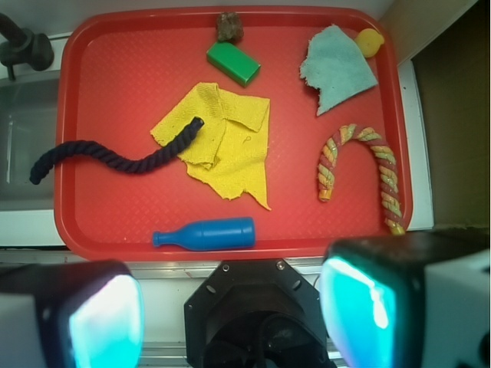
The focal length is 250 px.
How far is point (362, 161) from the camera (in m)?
0.33
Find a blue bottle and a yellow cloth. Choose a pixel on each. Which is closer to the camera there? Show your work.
Blue bottle: pixel (208, 234), depth ≈ 29.5 cm
Yellow cloth: pixel (223, 141), depth ≈ 33.0 cm
Compare the depths: 29.5 < 33.0
Closer: blue bottle
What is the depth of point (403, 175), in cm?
31.7
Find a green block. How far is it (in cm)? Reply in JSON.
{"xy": [234, 63], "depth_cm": 32.9}
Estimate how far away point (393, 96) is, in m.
0.32
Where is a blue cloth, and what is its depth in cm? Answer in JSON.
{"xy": [337, 69], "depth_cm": 33.1}
